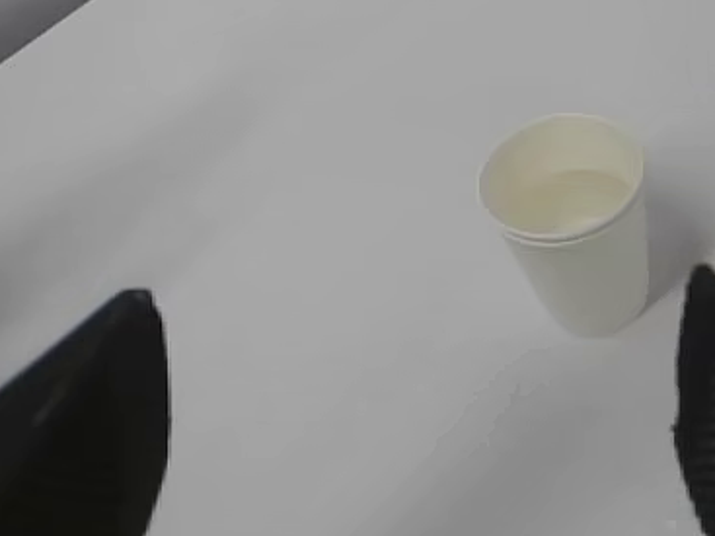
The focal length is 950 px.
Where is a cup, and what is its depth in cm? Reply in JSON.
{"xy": [564, 182], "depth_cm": 46.2}
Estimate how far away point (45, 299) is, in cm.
61.0
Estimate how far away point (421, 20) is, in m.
0.701
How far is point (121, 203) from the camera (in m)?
0.657
